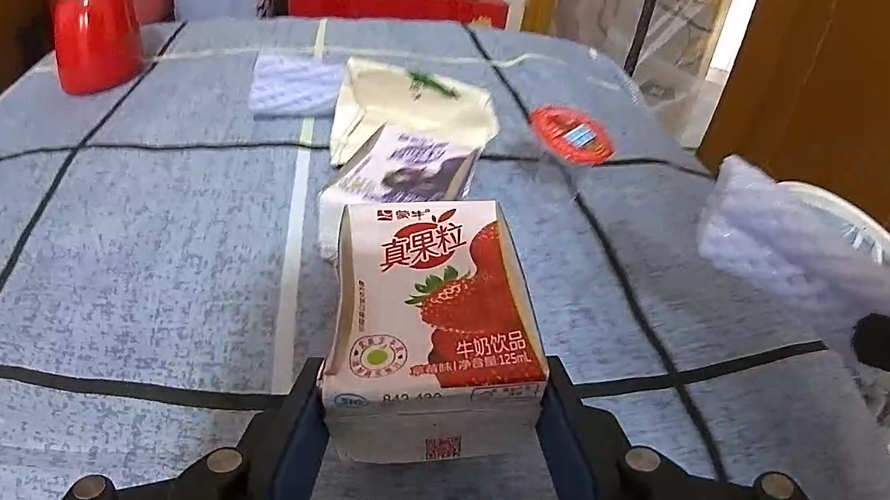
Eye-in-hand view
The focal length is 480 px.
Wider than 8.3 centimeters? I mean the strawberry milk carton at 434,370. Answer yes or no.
No
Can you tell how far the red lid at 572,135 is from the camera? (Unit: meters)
0.242 meters
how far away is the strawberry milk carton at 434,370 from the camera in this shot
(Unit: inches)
4.0 inches
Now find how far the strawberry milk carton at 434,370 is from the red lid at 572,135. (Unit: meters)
0.179 meters
